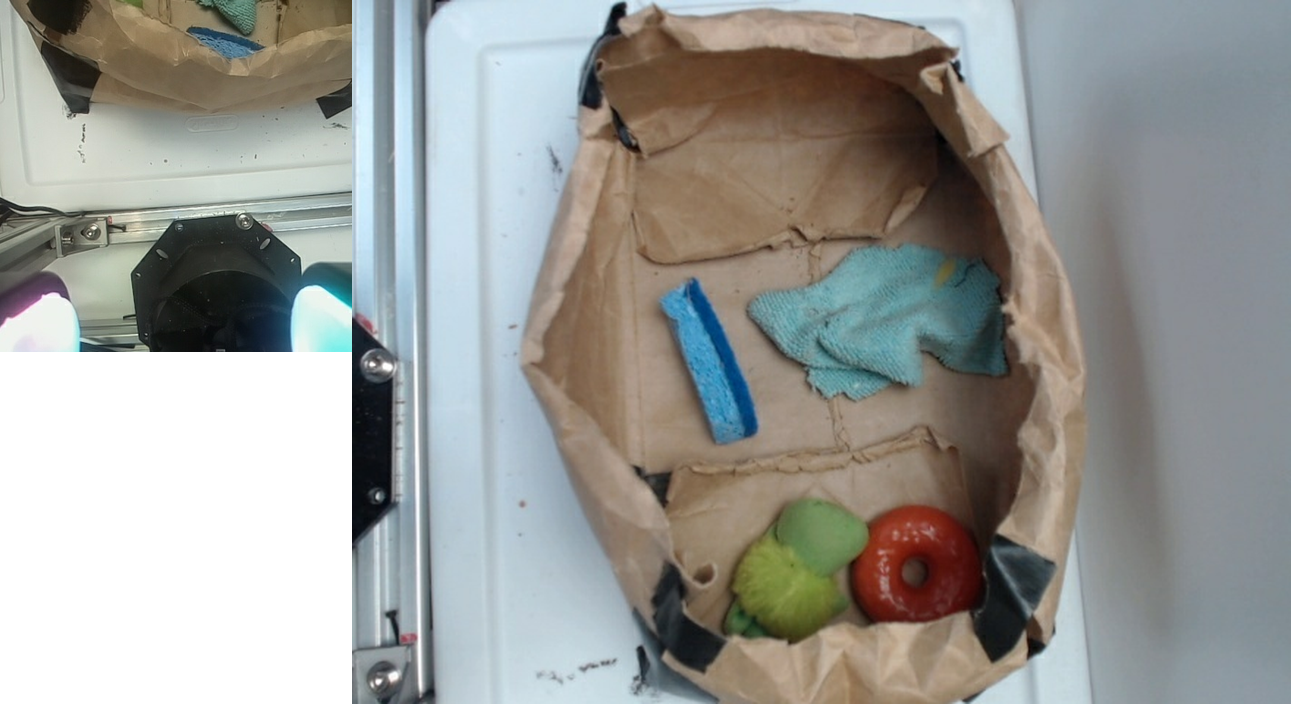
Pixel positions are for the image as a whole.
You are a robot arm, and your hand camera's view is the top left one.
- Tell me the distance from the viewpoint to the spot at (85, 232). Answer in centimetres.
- Approx. 27.3 centimetres
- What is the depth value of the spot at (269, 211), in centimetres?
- Approx. 27.2 centimetres
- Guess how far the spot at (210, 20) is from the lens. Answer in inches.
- Approx. 10.7 inches
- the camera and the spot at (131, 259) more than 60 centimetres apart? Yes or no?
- No
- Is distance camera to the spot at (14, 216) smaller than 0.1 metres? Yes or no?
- No
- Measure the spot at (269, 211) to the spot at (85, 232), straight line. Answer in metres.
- Approx. 0.169 metres
